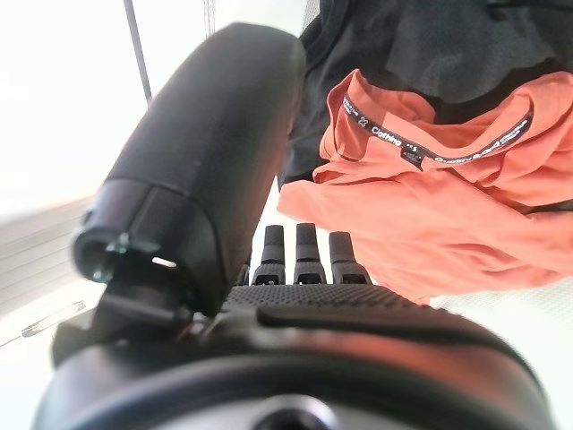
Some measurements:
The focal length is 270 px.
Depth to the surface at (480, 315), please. around 13.4 in
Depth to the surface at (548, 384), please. around 12.1 in
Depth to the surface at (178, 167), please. around 2.2 in
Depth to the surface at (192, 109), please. around 2.4 in
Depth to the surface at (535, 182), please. around 9.0 in
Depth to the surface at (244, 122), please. around 2.5 in
